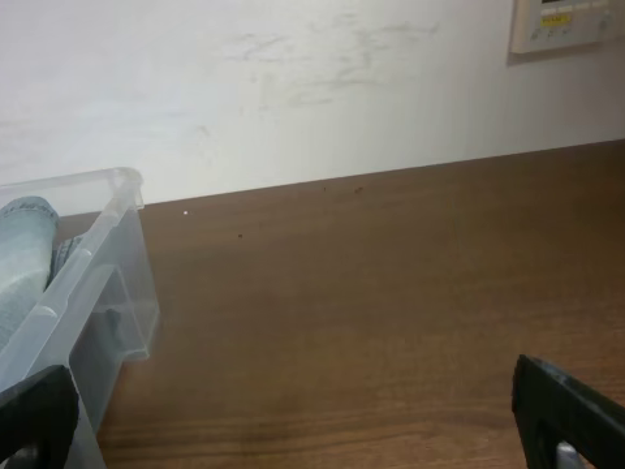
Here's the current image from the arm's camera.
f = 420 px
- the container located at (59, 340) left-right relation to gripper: left
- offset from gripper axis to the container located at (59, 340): 10.0 cm left, 5.4 cm down
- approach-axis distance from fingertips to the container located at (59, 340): 8.3 cm
